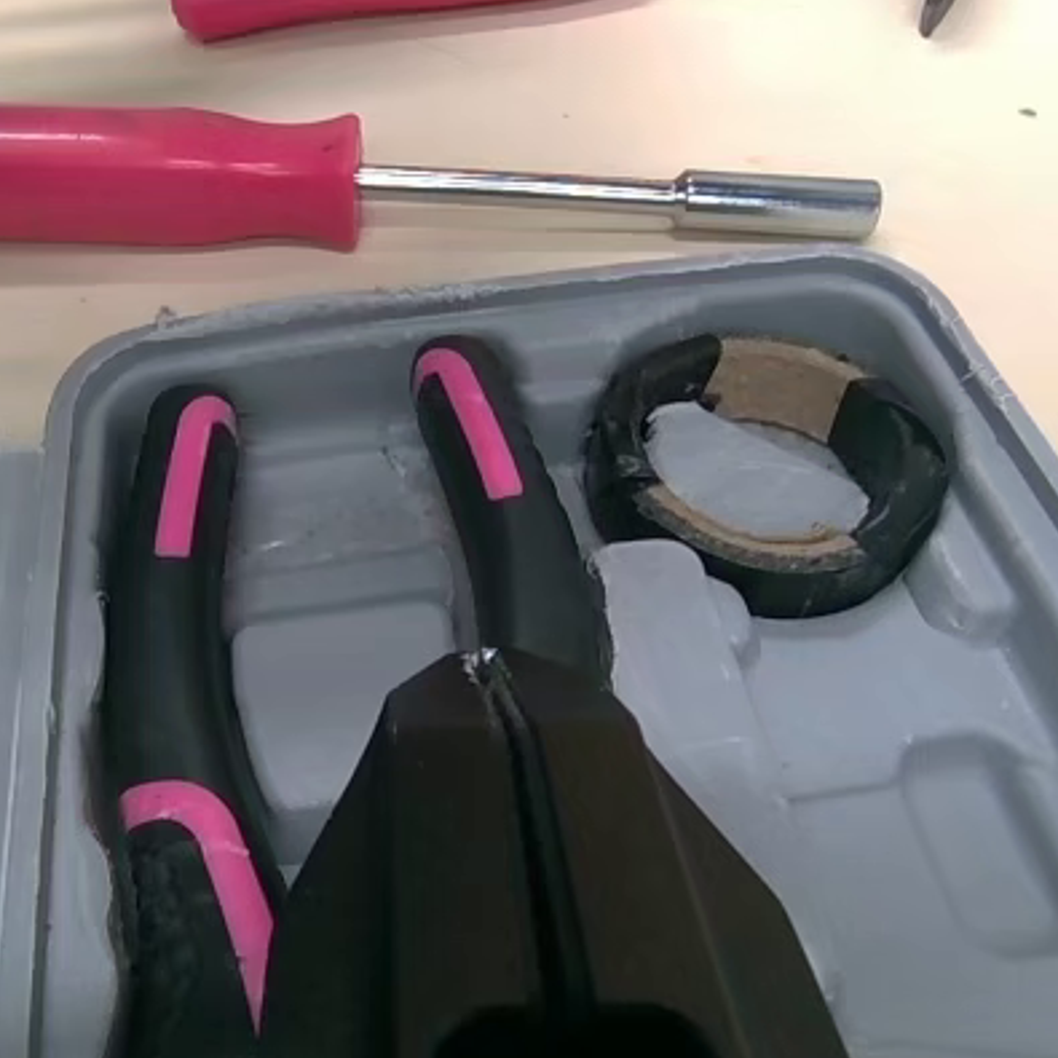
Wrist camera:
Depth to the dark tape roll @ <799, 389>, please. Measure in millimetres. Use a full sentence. The camera sees the dark tape roll @ <799, 389> at a depth of 146 millimetres.
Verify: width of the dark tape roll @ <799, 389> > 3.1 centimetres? yes
